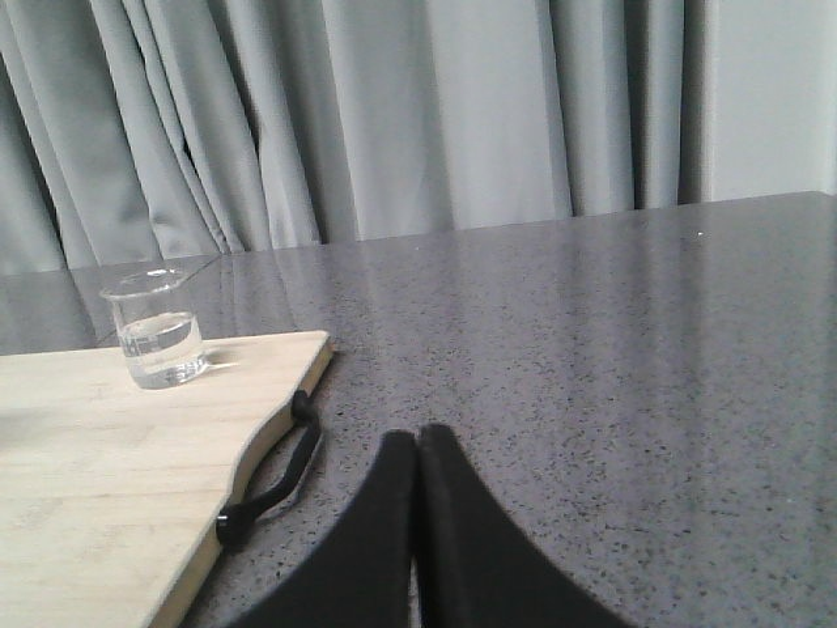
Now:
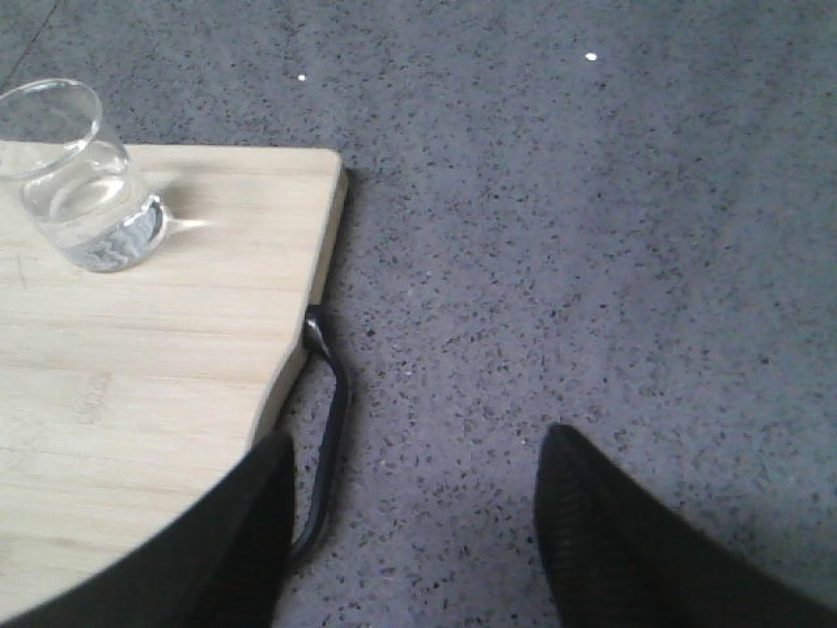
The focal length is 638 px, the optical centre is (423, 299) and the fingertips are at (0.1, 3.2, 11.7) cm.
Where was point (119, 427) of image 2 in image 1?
[155, 446]
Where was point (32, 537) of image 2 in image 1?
[80, 496]
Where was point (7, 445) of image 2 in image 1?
[72, 461]
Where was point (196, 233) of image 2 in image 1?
[225, 368]
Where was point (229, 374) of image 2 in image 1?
[236, 418]
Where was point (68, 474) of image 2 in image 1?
[114, 468]
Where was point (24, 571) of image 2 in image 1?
[68, 510]
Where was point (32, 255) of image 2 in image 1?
[109, 387]
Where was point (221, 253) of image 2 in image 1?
[240, 374]
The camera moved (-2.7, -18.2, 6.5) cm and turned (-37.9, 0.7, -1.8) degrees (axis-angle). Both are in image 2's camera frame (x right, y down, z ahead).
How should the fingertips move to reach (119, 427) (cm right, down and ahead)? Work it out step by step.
Same point in image 1: (155, 446)
Lens distortion: small
Without the rotation = (155, 446) rotated by (37.9, -0.7, 1.8) degrees = (126, -8)
Shift in y = -8 - 427 = -435 px
Pixels from centre = -8 - 299 = -307 px
Depth = (focal length * move down - pixels from centre * move ahead) / shift = (638 * (-18.2) - (-307) * 6.5) / (-435) = (-11611.6 - (-1995.5)) / (-435) = -9616.1 / (-435) = 22.1 cm
Right of the camera = (x - centre x) * depth / focal length = (119 - 423) * 22.1 / 638 = -10.5 cm
Down from the camera = (y - centre y) * depth / focal length = (427 - 299) * 22.1 / 638 = 4.4 cm
From the fingertips = (right, down, depth) - fingertips = (-10.5, 4.4, 22.1) - (0.1, 3.2, 11.7) = (-10.6, 1.2, 10.4) cm
Between the fingers? no
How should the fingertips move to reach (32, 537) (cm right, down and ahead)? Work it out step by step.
Same point in image 1: (80, 496)
Lens distortion: small
Without the rotation = (80, 496) rotated by (37.9, -0.7, 1.8) degrees = (61, 45)
Shift in y = 45 - 537 = -492 px
Pixels from centre = 45 - 299 = -254 px
Depth = (focal length * move down - pixels from centre * move ahead) / shift = (638 * (-18.2) - (-254) * 6.5) / (-492) = (-11611.6 - (-1651)) / (-492) = -9960.6 / (-492) = 20.2 cm
Right of the camera: about -12.3 cm
Down from the camera: about 7.4 cm
From the fingertips = (right, down, depth) - fingertips = (-12.3, 7.4, 20.2) - (0.1, 3.2, 11.7) = (-12.4, 4.2, 8.5) cm
Between the fingers? no
